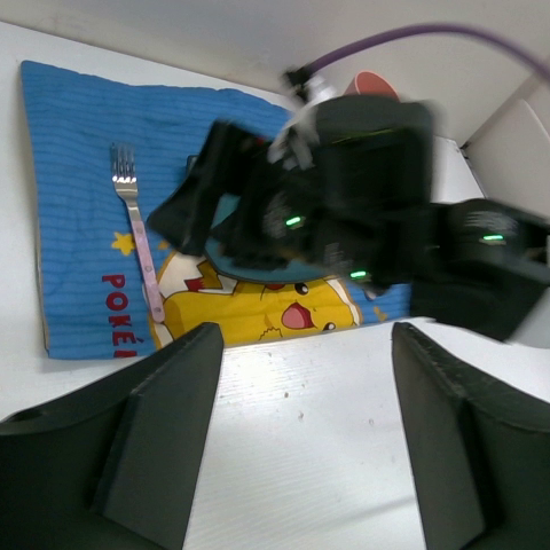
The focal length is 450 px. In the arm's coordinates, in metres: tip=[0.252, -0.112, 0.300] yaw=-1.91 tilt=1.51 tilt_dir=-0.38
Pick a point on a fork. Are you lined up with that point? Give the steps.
Fork: at (120, 154)
Going straight down, the gripper lands at: (137, 484)
Gap right in the picture ≈ -0.095 m
Gap up in the picture ≈ 0.329 m
Picture right, in the arm's axes = (cos(yaw), sin(yaw)) = (cos(-1.91), sin(-1.91)) = (-0.333, -0.943)
Picture up, in the arm's axes = (-sin(yaw), cos(yaw)) = (0.943, -0.333)
Move = gap right * picture right + gap up * picture up = -0.095 * (-0.333, -0.943) + 0.329 * (0.943, -0.333) = (0.342, -0.020) m
New position = tip + move = (0.252, -0.112) + (0.342, -0.020) = (0.594, -0.132) m
Length of the move = sqrt(0.342^2 + (-0.020)^2) = 0.343 m
Lined up (within 0.02 m)? 0.343 >= 0.02, so no
